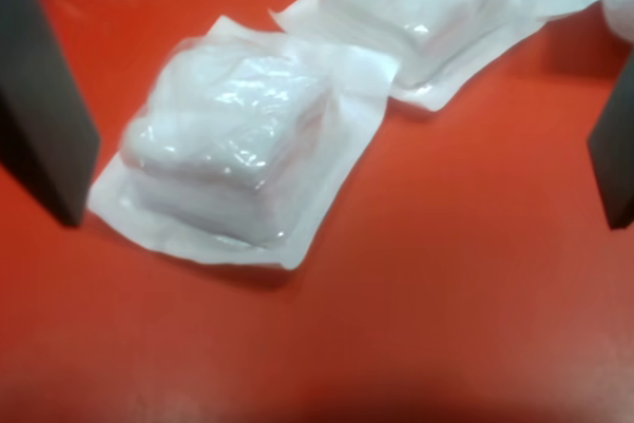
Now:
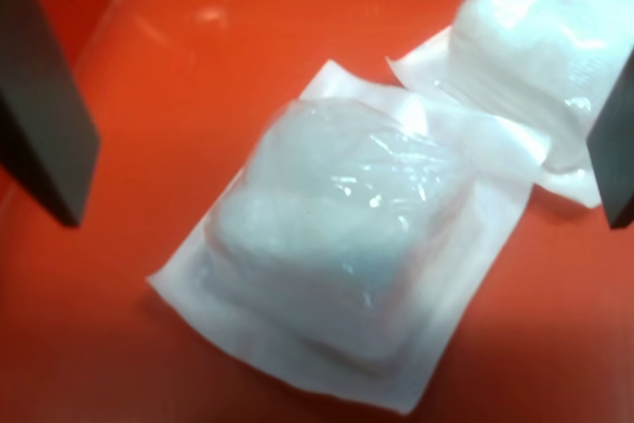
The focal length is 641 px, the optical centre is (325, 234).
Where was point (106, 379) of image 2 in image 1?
[47, 278]
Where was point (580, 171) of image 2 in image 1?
[428, 85]
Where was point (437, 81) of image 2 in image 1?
[313, 27]
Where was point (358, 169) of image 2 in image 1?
[236, 86]
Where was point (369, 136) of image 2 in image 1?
[245, 61]
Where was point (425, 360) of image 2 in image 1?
[305, 234]
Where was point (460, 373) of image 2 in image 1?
[333, 242]
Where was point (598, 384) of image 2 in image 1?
[438, 237]
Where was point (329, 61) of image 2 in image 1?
[222, 16]
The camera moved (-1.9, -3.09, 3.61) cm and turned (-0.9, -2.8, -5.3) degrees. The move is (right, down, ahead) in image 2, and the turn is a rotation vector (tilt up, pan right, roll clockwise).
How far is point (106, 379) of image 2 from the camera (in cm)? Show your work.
Match in image 1: (47, 278)
Lens distortion: small
Corrected for the turn = (47, 278) rotated by (0.9, 2.8, 5.3) degrees = (81, 243)
Shift in y = 243 - 379 = -136 px
Pixels from centre = 243 - 234 = 9 px
Depth = (focal length · move down - pixels from centre · move ahead) / shift = (641 · (-3.09) - 9 · 3.61) / (-136) = (-1980.69 - 32.49) / (-136) = -2013.18 / (-136) = 14.8 cm
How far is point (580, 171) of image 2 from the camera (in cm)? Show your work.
Match in image 1: (428, 85)
Lens distortion: small
Corrected for the turn = (428, 85) rotated by (0.9, 2.8, 5.3) degrees = (475, 85)
Shift in x = 475 - 580 = -105 px
Pixels from centre = 475 - 325 = 150 px
Depth = (focal length · move right - pixels from centre · move ahead) / shift = (641 · (-1.9) - 150 · 3.61) / (-105) = (-1217.9 - 541.5) / (-105) = -1759.4 / (-105) = 16.8 cm
